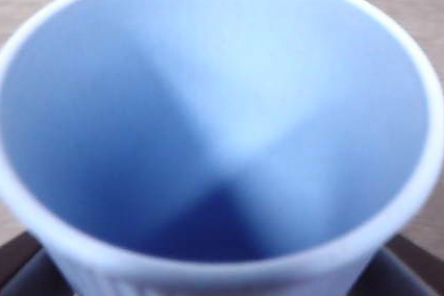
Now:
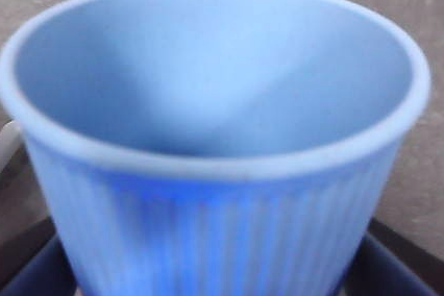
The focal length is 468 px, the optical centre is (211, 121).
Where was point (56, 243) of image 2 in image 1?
on the gripper
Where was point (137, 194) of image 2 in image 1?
moved
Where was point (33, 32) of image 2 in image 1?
moved
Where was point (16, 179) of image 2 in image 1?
out of view
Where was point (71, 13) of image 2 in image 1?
moved
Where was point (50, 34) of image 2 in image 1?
moved
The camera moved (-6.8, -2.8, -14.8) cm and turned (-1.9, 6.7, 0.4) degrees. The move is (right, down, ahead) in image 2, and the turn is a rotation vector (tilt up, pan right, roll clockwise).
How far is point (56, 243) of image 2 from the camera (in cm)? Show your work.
Match in image 1: it moves with the camera, so can't triangulate
Estimated depth ≈ 10.5 cm
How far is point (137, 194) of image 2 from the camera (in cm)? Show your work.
Match in image 1: it moved, so can't triangulate
Estimated depth ≈ 6.0 cm
